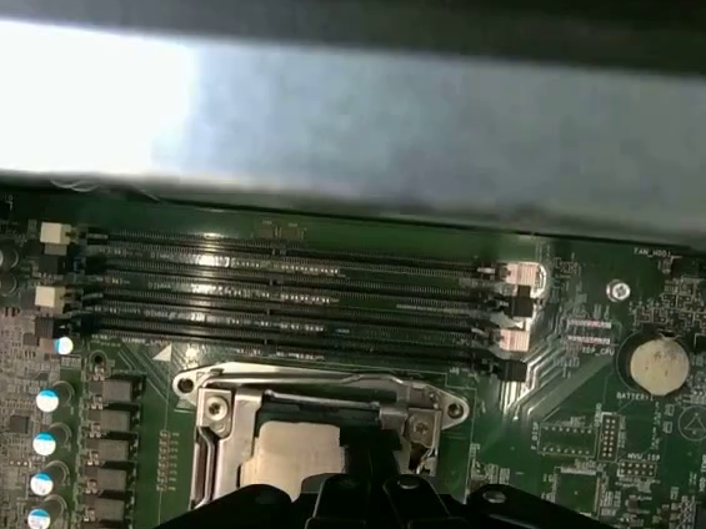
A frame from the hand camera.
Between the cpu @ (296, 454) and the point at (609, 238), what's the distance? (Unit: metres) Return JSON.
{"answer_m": 0.129}
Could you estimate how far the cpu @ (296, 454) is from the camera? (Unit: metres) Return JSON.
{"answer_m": 0.167}
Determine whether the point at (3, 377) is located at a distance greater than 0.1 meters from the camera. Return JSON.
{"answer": true}
